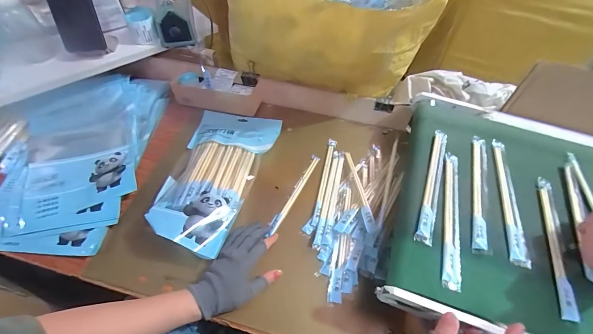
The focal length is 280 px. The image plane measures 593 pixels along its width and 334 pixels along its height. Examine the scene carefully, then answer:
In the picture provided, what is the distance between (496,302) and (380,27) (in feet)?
1.374

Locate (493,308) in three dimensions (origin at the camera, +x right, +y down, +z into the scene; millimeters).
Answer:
(248, 178, 351)

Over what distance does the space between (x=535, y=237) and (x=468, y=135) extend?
200 mm

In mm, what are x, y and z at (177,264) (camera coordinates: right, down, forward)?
(-208, 170, 487)

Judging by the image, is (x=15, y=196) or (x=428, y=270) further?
(x=15, y=196)

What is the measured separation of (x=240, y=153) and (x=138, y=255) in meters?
0.260

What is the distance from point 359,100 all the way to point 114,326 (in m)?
0.598

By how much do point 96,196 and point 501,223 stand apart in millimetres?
684

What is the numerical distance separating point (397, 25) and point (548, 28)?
760 mm

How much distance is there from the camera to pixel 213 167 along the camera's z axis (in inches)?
21.49

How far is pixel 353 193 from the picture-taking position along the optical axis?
55.0 cm

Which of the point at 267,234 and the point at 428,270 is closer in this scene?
the point at 428,270

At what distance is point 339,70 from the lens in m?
0.559

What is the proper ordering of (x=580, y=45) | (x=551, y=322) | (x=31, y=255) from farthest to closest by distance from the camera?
(x=580, y=45)
(x=31, y=255)
(x=551, y=322)

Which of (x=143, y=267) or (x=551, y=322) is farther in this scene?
(x=143, y=267)

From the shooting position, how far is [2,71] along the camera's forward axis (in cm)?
56.9

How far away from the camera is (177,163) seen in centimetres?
59.4

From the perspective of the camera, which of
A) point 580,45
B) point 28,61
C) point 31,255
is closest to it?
point 31,255

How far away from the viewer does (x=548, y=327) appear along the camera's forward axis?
340 mm

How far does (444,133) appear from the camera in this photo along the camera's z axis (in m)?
0.513

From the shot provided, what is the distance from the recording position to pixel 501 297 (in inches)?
14.13

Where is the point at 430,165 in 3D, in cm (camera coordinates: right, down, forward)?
(22.5, -0.2, 46.9)

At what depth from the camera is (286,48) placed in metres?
0.555
